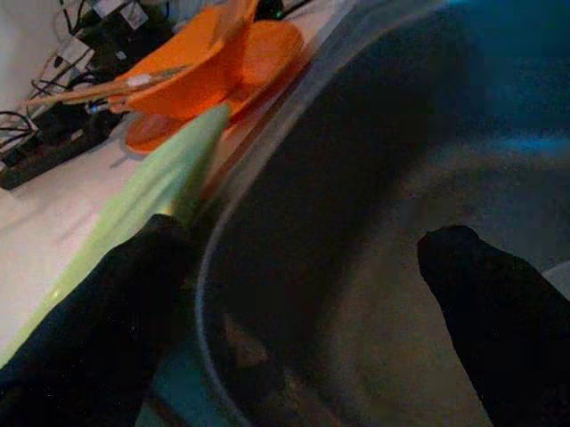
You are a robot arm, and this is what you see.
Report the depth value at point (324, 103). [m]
Around 0.311m.
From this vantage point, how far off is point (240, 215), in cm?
Around 25.4cm.
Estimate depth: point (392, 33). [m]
Around 0.323m.
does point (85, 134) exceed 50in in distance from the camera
No.
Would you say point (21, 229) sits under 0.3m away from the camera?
No.
